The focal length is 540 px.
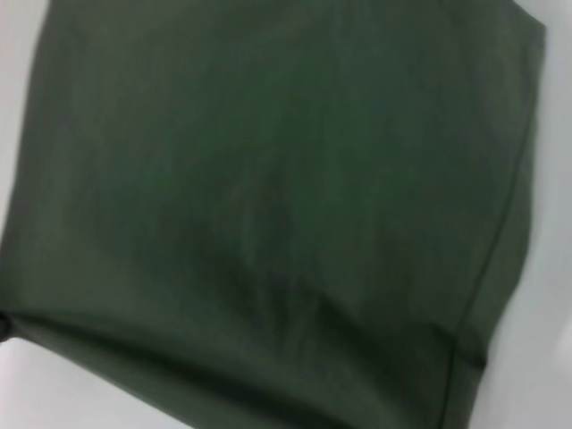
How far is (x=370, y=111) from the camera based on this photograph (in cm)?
25.3

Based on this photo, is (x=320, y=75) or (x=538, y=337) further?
(x=320, y=75)

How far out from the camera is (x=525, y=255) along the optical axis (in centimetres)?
21.8

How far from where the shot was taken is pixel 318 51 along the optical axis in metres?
0.267

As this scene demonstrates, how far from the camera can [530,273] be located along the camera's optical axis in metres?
0.217

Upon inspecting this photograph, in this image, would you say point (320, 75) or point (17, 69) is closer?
point (320, 75)

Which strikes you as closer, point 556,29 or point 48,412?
point 556,29

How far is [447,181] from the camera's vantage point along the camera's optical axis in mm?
235

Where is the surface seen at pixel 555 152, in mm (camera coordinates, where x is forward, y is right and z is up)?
(218, 105, 26)

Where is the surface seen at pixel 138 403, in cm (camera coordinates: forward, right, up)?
(28.0, -7.9, -9.6)

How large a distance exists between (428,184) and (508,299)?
2.27 inches

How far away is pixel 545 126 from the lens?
0.221 metres

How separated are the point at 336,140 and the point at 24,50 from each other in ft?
0.742

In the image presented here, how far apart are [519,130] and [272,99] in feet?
0.386

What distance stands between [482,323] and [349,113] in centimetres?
11.1

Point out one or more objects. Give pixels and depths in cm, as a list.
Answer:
- stitched hem [500,224]: 22.4 cm

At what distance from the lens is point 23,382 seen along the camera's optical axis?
0.319m

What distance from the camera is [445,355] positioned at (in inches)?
8.86
